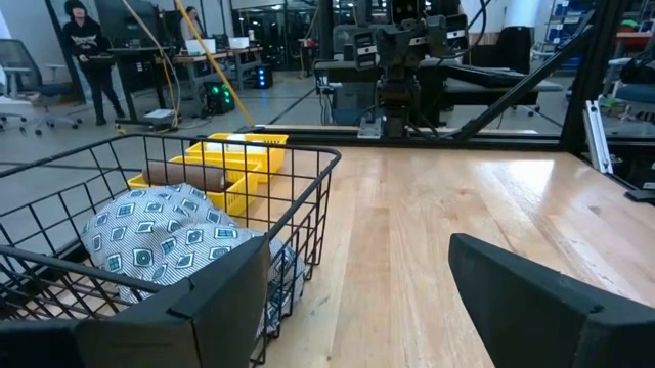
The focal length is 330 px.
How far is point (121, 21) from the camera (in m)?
3.816
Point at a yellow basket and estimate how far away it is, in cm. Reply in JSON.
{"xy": [237, 209], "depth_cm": 47.1}
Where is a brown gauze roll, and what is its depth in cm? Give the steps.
Position in the image: (162, 173)
Opposite edges: (143, 170), (224, 179)
Span in pixels = √((224 − 143)² + (179 − 170)²) = 81 px
Real span ≈ 10.7 cm
Distance = focal length × real span ÷ span in pixels = 330 × 10.7 ÷ 81 = 43.6 cm
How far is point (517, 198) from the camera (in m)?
0.514
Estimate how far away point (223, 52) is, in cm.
531.8
